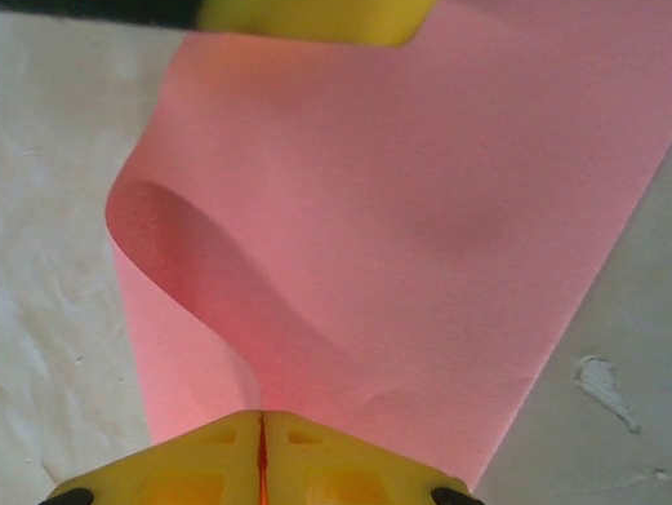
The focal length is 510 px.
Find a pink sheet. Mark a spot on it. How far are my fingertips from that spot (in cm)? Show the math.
Where the fingertips would meet: at (264, 436), depth: about 9.3 cm
Pink sheet: at (361, 235), depth: about 10.0 cm
Forward = object depth - fingertip depth = 10.0 - 9.3 = 0.7 cm
Right of the fingertips: about 1.9 cm
Down from the fingertips: about -3.7 cm
Distance = sqrt(forward^2 + right^2 + down^2) = sqrt(0.7^2 + 1.9^2 + (-3.7)^2) = 4.2 cm
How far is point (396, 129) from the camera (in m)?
0.10
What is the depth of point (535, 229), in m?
0.09
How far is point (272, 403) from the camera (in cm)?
11.3
